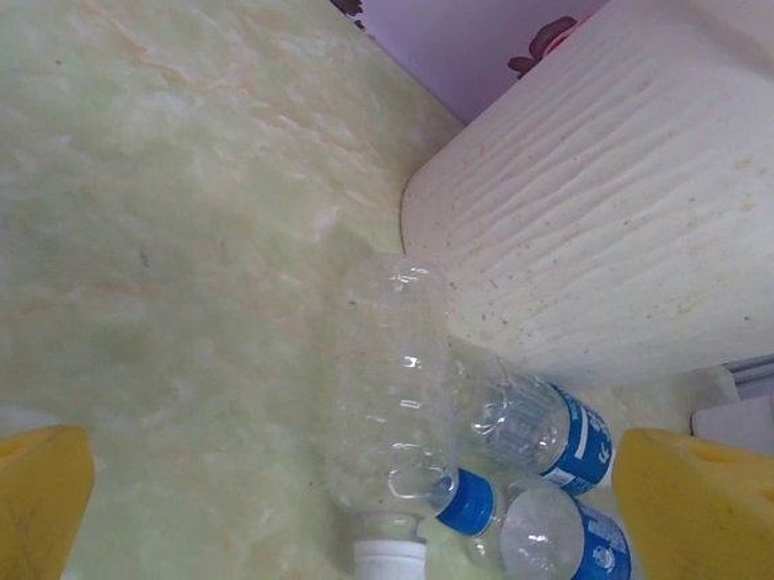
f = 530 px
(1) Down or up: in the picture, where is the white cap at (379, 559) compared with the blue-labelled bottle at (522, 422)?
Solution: Down
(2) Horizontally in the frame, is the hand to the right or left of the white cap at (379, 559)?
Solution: Left
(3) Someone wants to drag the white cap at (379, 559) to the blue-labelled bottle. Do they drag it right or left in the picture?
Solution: Right
